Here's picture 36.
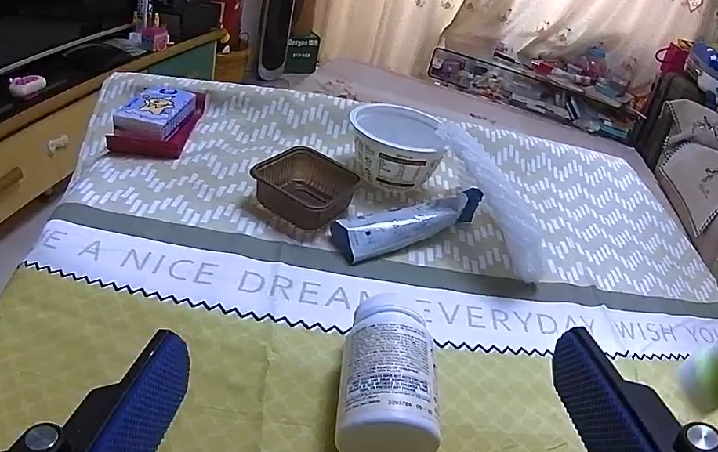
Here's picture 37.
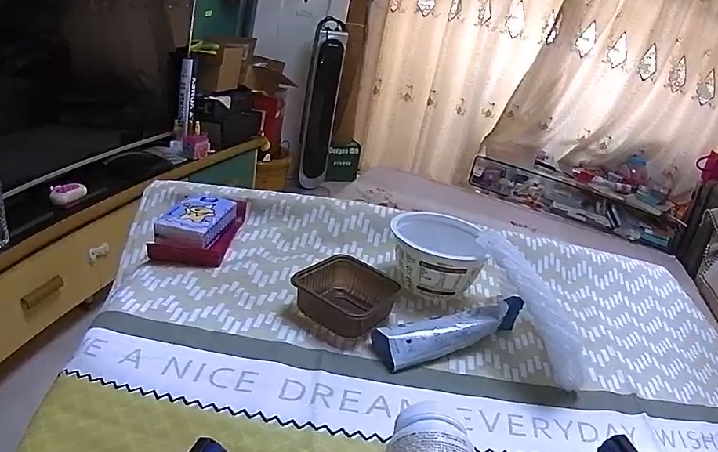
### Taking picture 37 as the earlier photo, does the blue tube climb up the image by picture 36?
yes

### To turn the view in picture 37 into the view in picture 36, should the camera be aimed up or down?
down

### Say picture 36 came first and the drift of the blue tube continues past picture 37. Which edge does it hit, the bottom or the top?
the bottom

